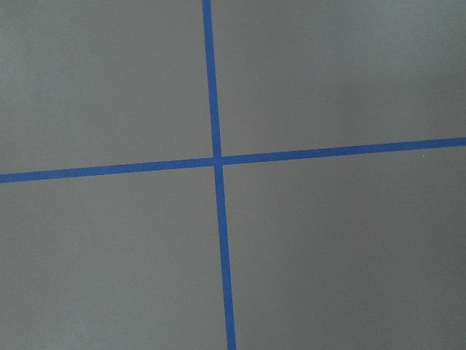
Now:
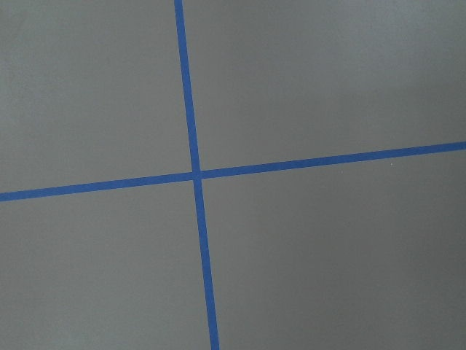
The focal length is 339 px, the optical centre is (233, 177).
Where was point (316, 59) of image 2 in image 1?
[347, 42]
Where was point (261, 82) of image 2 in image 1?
[288, 64]
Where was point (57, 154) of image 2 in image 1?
[73, 134]
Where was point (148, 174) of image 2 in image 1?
[167, 158]
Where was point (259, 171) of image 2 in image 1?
[283, 159]
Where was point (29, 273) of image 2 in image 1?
[42, 256]
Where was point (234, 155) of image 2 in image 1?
[258, 141]
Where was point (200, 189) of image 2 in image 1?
[221, 176]
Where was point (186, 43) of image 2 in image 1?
[210, 21]
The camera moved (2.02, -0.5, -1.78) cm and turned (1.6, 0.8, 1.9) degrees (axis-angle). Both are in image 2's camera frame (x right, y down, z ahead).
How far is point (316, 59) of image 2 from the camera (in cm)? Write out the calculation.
In image 1: (347, 42)
Lens distortion: small
Corrected for the turn = (347, 42) rotated by (-1.6, -0.8, -1.9) degrees = (336, 50)
Disparity in x = 336 - 316 = 20 px
Pixels from centre = 336 - 233 = 103 px
Depth = (focal length * move right - pixels from centre * move ahead) / disparity = (339 * 2.02 - 103 * (-1.78)) / 20 = (684.78 - (-183.34)) / 20 = 868.12 / 20 = 43.4 cm
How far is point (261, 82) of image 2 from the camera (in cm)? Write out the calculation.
In image 1: (288, 64)
Lens distortion: small
Corrected for the turn = (288, 64) rotated by (-1.6, -0.8, -1.9) degrees = (279, 73)
Disparity in x = 279 - 261 = 18 px
Pixels from centre = 279 - 233 = 46 px
Depth = (focal length * move right - pixels from centre * move ahead) / disparity = (339 * 2.02 - 46 * (-1.78)) / 18 = (684.78 - (-81.88)) / 18 = 766.66 / 18 = 42.6 cm
